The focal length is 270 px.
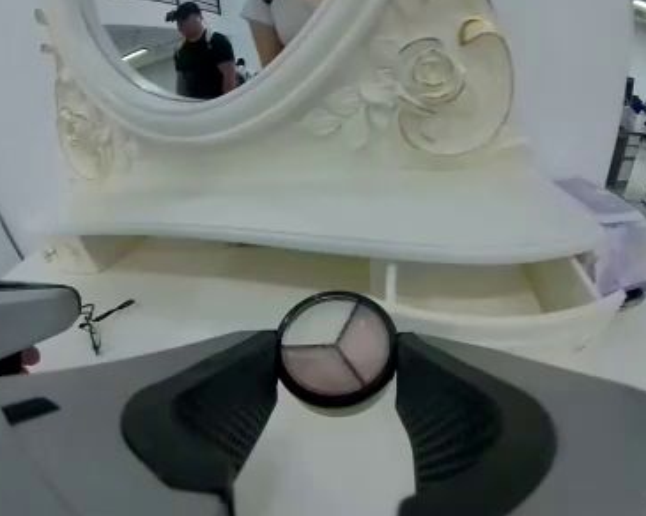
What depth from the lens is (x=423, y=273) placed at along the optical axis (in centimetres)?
23.5

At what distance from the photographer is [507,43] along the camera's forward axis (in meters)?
0.155

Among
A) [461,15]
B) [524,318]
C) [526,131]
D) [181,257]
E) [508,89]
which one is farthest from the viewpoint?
[181,257]

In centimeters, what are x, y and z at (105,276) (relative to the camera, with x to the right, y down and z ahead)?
(-31.1, 3.9, 33.4)

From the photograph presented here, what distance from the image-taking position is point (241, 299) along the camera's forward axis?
0.926ft

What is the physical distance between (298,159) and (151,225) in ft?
0.550

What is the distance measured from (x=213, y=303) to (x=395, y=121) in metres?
0.266

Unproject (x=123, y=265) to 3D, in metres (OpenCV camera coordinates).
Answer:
(-0.294, 0.022, 0.352)

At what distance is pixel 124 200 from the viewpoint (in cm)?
32.8

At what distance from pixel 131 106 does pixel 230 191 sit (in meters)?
0.181

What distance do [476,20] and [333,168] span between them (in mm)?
205

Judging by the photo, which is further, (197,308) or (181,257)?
(181,257)

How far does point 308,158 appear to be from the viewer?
0.909 feet

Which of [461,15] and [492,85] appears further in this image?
[492,85]

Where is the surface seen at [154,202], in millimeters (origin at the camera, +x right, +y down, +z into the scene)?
(-204, -60, 292)

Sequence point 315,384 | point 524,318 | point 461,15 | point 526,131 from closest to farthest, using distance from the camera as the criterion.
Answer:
point 315,384
point 524,318
point 461,15
point 526,131

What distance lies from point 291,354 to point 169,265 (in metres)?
0.305

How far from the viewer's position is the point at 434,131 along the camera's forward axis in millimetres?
225

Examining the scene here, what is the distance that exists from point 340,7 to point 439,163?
17.7 centimetres

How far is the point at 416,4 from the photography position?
15.6cm

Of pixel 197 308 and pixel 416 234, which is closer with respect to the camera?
pixel 416 234

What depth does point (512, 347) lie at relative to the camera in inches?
5.30

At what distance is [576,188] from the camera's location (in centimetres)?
20.2
